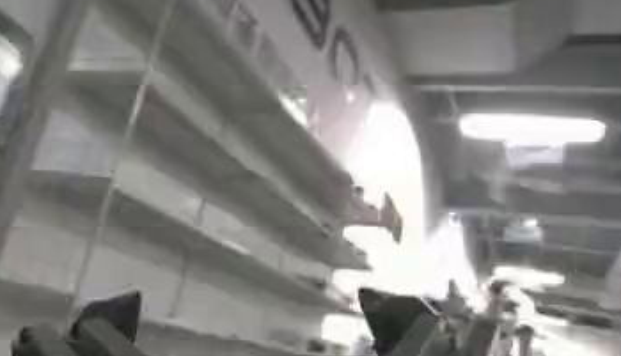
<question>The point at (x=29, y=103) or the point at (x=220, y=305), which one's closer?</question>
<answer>The point at (x=29, y=103).</answer>
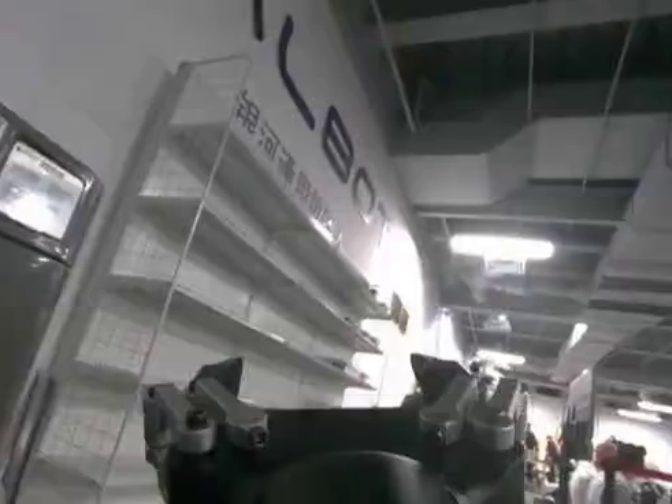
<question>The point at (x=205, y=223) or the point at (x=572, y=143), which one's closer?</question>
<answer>The point at (x=205, y=223).</answer>
